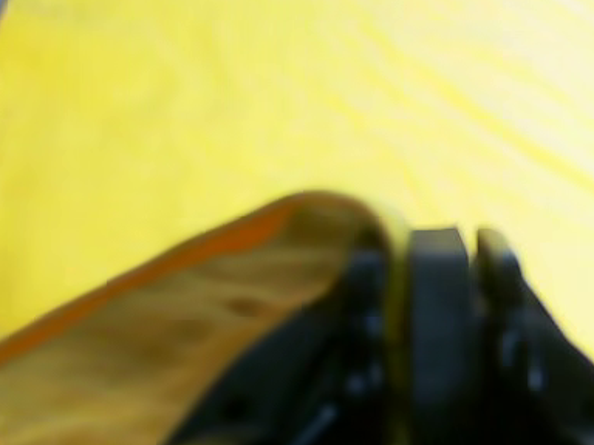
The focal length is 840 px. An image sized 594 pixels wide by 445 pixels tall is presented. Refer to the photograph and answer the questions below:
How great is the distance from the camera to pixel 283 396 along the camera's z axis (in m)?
0.085

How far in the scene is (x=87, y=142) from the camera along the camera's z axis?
0.287 meters

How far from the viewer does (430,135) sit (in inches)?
14.71

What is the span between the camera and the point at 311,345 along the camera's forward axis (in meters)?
0.093

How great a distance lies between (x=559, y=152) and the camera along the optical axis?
41.9 cm

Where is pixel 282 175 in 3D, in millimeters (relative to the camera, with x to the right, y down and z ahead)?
(-4, -17, 321)

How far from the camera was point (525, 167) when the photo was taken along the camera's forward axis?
39.9cm

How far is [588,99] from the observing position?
1.492ft

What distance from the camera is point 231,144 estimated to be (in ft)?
1.038

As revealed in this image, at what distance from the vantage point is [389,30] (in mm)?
394

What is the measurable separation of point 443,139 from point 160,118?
13.3cm

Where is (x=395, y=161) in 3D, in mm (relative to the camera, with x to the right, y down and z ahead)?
(43, -25, 356)

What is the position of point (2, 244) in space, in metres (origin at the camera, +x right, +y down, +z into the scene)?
(-0.083, 0.007, 0.258)
